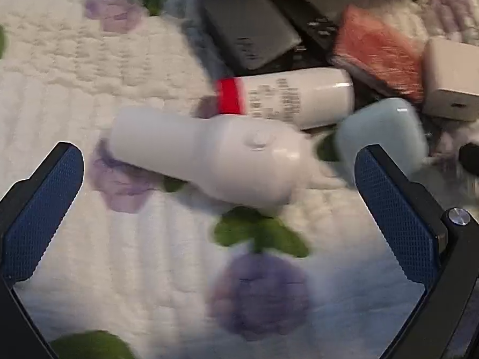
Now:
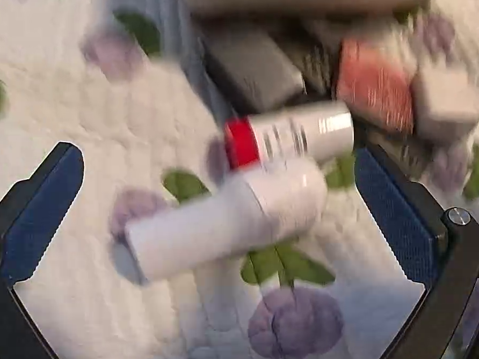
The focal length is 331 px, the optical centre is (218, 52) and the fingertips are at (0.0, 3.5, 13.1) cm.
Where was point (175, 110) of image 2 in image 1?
[169, 66]
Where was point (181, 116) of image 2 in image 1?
[174, 72]
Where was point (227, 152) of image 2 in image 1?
[217, 108]
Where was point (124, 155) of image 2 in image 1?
[113, 104]
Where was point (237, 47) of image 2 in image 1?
[233, 6]
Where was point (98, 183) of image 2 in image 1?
[84, 129]
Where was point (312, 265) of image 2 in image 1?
[289, 235]
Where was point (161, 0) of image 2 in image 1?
out of view
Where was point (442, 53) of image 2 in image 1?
[457, 31]
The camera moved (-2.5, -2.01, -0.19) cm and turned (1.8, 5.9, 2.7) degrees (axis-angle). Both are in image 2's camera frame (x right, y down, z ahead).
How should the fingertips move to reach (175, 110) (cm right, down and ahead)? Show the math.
In image 1: (169, 66)
Lens distortion: small
Without the rotation = (169, 66) rotated by (-1.8, -5.9, -2.7) degrees = (134, 80)
Parallax in x = 134 - 175 = -41 px
Pixels from centre = 134 - 218 = -84 px
Depth = (focal length * move right - pixels from centre * move ahead) / parallax = (331 * (-2.5) - (-84) * (-0.19)) / (-41) = (-827.5 - 15.96) / (-41) = -843.46 / (-41) = 20.6 cm
Right of the camera = (x - centre x) * depth / focal length = (175 - 218) * 20.6 / 331 = -2.7 cm
Down from the camera = (y - centre y) * depth / focal length = (110 - 52) * 20.6 / 331 = 3.6 cm
Offset = (right, down, depth) - fingertips = (-2.7, 3.6, 20.6) - (0.0, 3.5, 13.1) = (-2.7, 0.1, 7.5) cm
Between the fingers? no
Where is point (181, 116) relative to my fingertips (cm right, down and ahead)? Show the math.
In image 1: (174, 72)
Lens distortion: small
Without the rotation = (174, 72) rotated by (-1.8, -5.9, -2.7) degrees = (140, 86)
Parallax in x = 140 - 181 = -41 px
Pixels from centre = 140 - 218 = -78 px
Depth = (focal length * move right - pixels from centre * move ahead) / parallax = (331 * (-2.5) - (-78) * (-0.19)) / (-41) = (-827.5 - 14.82) / (-41) = -842.32 / (-41) = 20.5 cm
Right of the camera = (x - centre x) * depth / focal length = (181 - 218) * 20.5 / 331 = -2.3 cm
Down from the camera = (y - centre y) * depth / focal length = (116 - 52) * 20.5 / 331 = 4.0 cm
Offset = (right, down, depth) - fingertips = (-2.3, 4.0, 20.5) - (0.0, 3.5, 13.1) = (-2.3, 0.5, 7.4) cm
Between the fingers? no
